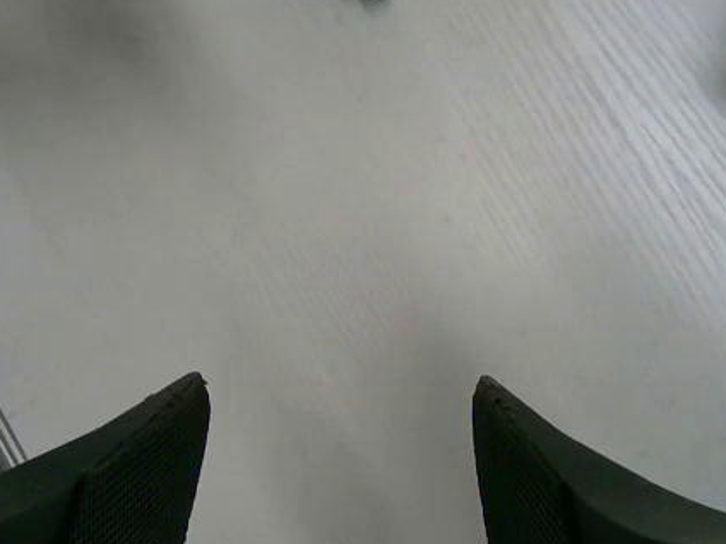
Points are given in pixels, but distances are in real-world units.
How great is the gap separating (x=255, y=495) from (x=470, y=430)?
12.6 cm

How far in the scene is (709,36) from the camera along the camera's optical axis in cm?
29.8

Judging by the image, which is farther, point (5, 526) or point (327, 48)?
point (327, 48)

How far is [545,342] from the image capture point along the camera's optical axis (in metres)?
0.32

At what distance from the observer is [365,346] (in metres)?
0.34

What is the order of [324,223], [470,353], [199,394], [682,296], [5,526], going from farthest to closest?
[324,223] > [470,353] > [682,296] > [199,394] > [5,526]

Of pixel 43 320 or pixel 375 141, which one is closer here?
pixel 375 141

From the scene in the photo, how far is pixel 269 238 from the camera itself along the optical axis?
35.9 centimetres

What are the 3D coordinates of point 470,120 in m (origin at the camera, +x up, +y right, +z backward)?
(0.073, 0.052, -0.328)

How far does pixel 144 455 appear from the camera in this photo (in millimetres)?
106

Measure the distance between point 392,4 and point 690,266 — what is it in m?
0.19

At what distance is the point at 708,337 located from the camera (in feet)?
0.98

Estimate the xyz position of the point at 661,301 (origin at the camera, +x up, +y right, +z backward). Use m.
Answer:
(-0.014, 0.136, -0.303)

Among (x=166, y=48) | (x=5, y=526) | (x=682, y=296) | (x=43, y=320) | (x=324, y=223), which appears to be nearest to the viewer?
(x=5, y=526)

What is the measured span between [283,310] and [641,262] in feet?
0.59

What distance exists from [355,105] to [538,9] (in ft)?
0.32

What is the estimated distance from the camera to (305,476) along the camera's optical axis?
1.163 ft

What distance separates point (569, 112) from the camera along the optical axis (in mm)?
315

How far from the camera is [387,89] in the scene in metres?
0.34

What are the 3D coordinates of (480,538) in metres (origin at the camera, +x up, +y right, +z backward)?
(-0.134, 0.059, -0.328)

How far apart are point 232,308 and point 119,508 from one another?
0.27 metres

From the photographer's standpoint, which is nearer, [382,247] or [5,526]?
[5,526]

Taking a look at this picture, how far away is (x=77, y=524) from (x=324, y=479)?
281mm
